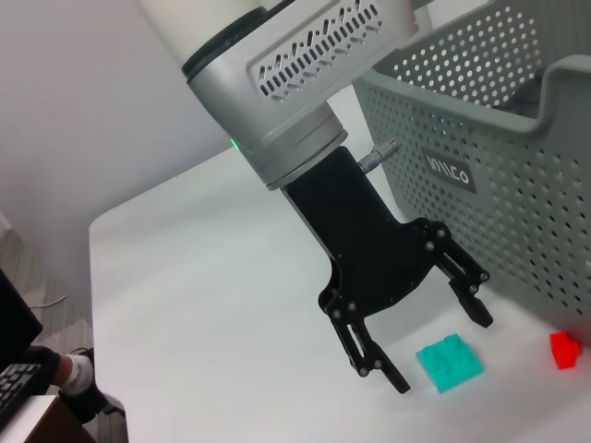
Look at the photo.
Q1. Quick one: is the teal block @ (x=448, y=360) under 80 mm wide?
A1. yes

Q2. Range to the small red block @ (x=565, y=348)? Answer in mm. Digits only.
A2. 336

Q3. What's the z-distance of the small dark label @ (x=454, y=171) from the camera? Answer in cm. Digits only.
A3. 35.8

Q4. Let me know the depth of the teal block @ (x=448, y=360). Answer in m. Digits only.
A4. 0.365

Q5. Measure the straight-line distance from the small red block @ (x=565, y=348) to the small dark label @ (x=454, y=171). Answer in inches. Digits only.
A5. 4.9

